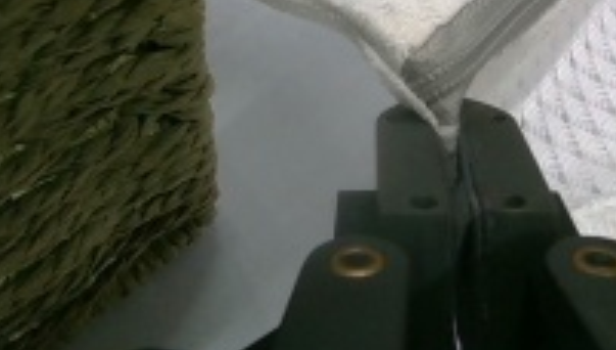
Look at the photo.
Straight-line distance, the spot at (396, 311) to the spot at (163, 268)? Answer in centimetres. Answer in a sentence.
The vector from the spot at (396, 311) to the spot at (163, 268) has a length of 9.5 centimetres.
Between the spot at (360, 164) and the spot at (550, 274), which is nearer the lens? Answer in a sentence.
Comparing the spot at (550, 274) with the spot at (360, 164), the nearer to the camera is the spot at (550, 274).
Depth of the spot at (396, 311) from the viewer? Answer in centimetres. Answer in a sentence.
The spot at (396, 311) sits 6.5 centimetres from the camera.
